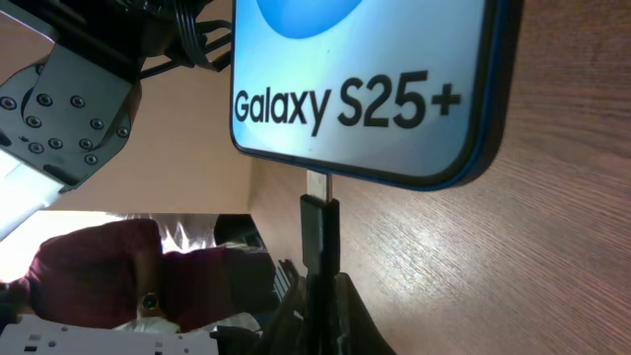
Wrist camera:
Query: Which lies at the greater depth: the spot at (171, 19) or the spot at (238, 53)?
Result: spot at (171, 19)
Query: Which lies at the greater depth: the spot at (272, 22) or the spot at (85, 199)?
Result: spot at (85, 199)
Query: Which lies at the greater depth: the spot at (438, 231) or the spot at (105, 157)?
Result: spot at (438, 231)
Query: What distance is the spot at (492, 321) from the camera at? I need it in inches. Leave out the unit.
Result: 8.8
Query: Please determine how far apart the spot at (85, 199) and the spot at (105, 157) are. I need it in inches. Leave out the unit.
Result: 30.1
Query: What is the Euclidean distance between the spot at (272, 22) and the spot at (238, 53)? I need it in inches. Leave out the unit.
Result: 0.7
